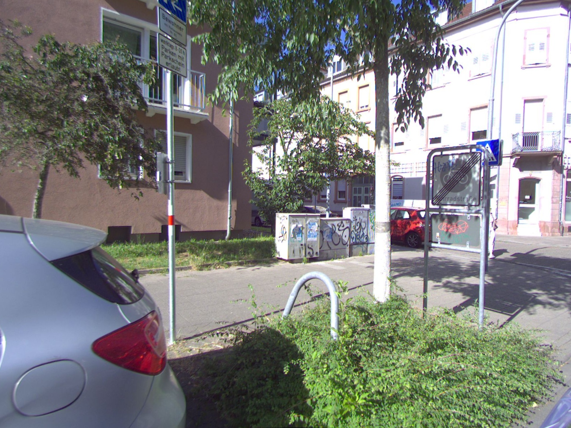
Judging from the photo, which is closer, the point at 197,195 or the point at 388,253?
the point at 388,253

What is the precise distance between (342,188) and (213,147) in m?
19.7

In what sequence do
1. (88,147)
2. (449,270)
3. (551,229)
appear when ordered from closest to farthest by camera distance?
(88,147)
(449,270)
(551,229)

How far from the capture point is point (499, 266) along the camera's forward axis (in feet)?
29.1

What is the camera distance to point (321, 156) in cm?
884

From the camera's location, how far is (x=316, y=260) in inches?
336

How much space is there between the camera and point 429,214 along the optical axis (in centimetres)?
425

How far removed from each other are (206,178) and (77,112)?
469 cm

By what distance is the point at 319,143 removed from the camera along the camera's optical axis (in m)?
9.86

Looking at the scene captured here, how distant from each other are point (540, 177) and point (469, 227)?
440 cm

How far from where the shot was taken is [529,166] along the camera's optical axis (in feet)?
60.5

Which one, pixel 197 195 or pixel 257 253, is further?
pixel 197 195

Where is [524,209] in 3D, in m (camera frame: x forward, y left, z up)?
(21.31, -14.72, 0.26)

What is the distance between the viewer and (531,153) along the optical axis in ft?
59.9

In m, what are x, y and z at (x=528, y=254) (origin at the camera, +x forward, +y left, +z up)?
(11.15, -7.84, -1.27)

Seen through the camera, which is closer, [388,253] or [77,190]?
[77,190]

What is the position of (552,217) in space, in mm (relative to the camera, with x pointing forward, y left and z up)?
(18132, -14057, -170)

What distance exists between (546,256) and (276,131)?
9067 millimetres

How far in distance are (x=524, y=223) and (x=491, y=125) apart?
549 centimetres

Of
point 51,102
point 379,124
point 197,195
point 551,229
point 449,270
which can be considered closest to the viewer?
point 379,124

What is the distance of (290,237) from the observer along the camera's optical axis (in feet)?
26.6

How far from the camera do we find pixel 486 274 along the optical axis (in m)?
7.60

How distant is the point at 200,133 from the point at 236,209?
253 cm
